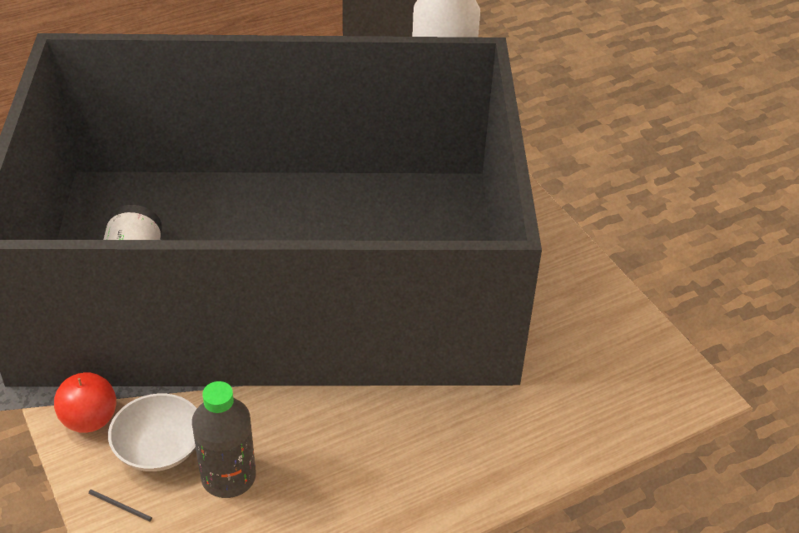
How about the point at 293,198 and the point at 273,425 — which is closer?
the point at 273,425

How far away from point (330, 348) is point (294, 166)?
39.4 centimetres

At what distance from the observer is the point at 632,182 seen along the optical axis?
2.629 meters

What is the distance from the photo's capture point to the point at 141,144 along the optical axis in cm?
155.0

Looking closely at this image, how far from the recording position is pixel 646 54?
301.4 centimetres

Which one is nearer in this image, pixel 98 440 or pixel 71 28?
pixel 98 440

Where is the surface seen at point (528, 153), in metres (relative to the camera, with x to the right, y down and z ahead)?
(0.309, -0.270, 2.696)

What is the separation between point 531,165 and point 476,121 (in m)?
1.147

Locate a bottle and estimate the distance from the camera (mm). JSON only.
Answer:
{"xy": [224, 442], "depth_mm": 1140}

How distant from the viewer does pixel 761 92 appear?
9.533 feet

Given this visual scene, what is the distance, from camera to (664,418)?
130.1 centimetres

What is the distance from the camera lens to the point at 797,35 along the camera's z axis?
3103 mm

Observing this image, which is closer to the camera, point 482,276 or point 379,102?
point 482,276

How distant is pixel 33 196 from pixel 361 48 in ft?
1.473

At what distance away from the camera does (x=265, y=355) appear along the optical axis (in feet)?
4.200

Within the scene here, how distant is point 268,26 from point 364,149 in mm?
546

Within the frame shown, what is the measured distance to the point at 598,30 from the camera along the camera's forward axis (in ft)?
10.146

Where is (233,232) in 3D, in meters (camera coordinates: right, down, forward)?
(-0.221, -0.045, 1.500)
